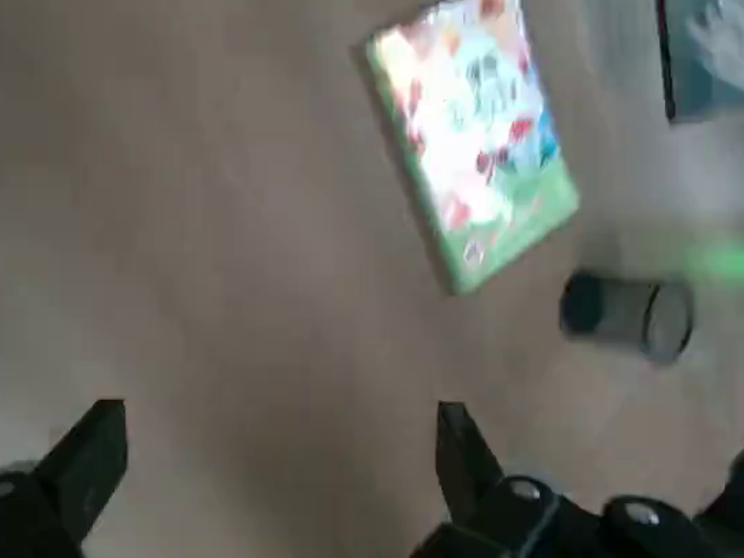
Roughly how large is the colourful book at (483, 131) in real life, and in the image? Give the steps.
Physical span ≈ 24.4 cm
Endpoints: (436, 4), (527, 247)
Span in the image = √((527 − 436)² + (247 − 4)²) = 259 px
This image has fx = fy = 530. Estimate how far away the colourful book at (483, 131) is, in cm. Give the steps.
Distance from the camera = focal length × physical span / span in the image = 530 × 24.4 / 259 = 49.9 cm
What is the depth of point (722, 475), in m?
0.800
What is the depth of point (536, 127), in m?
0.519
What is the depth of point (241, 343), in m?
0.392
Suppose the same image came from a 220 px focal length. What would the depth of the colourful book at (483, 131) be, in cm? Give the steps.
Distance from the camera = focal length × physical span / span in the image = 220 × 24.4 / 259 = 20.7 cm
